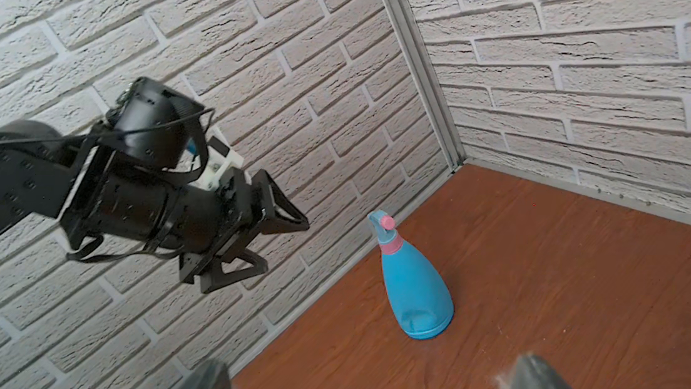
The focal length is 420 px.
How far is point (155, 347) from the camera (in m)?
0.70
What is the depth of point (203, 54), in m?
0.68
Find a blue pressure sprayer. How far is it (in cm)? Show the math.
Location: (418, 294)
Edge pixels: (384, 282), (431, 263)
Apparent size = √((431 − 384)² + (282 − 263)²) = 51 px
True size ≈ 6.8 cm
Distance = focal length × true size / apparent size = 420 × 6.8 / 51 = 56.0 cm
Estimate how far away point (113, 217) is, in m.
0.33
